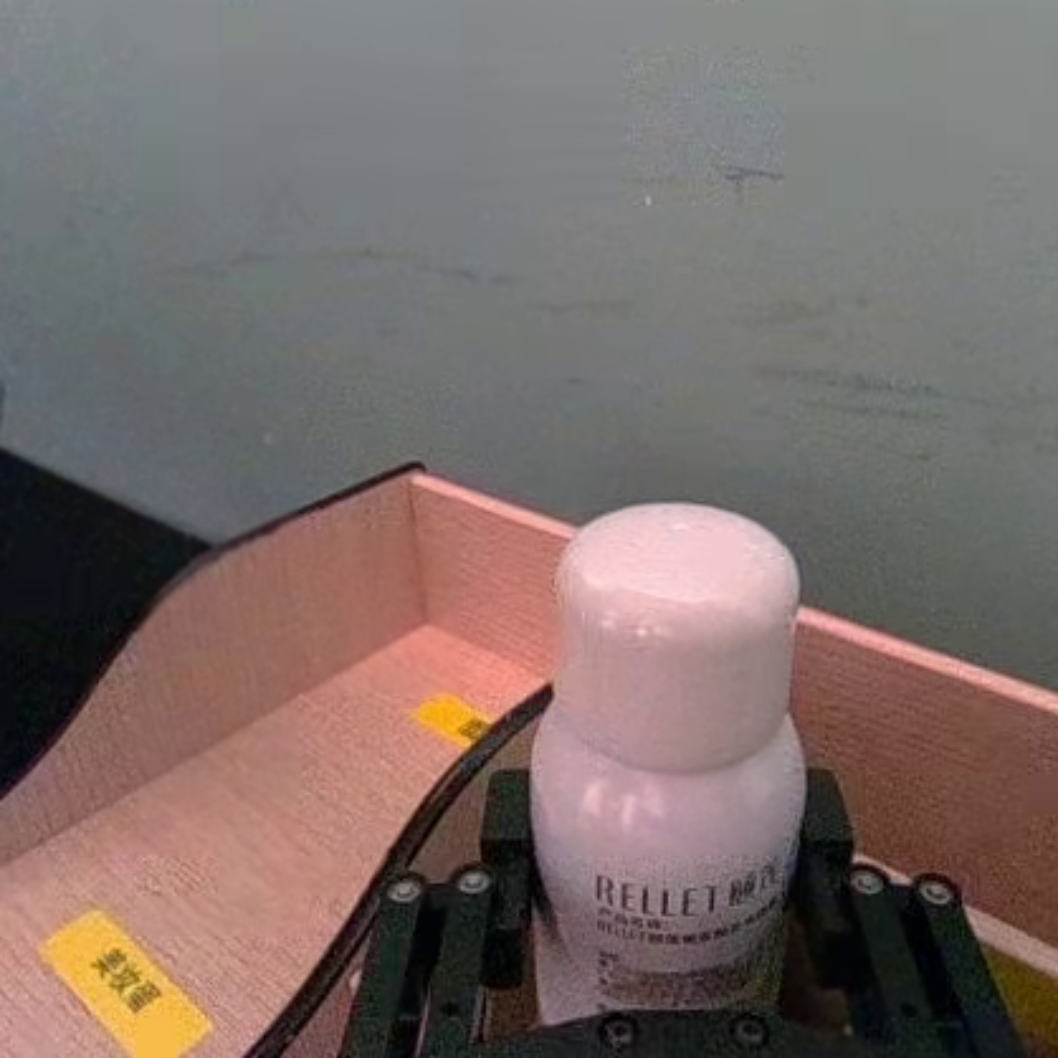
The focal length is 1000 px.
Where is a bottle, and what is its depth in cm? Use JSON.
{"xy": [664, 745], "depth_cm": 12.9}
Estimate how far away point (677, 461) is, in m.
0.351
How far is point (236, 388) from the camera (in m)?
0.505
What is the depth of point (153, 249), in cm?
50.4
